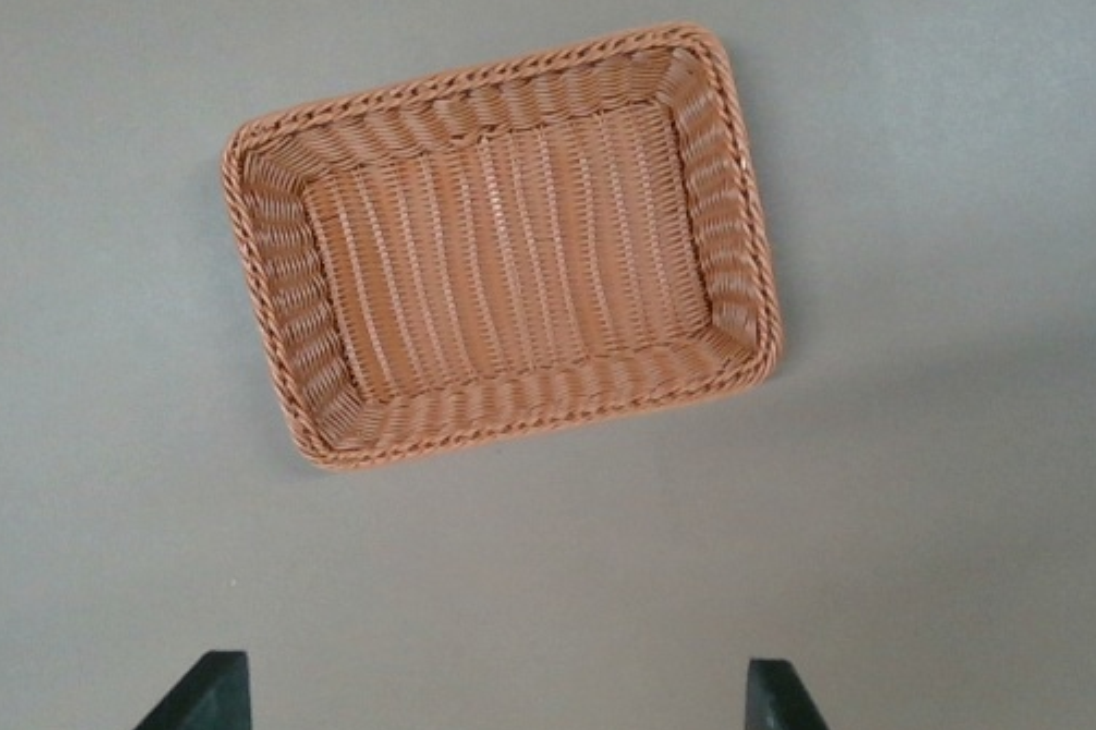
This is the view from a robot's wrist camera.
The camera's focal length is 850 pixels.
The maximum extent of the brown wicker basket is roughly thirty-four centimetres.
In reality, the brown wicker basket is twenty-four centimetres wide.
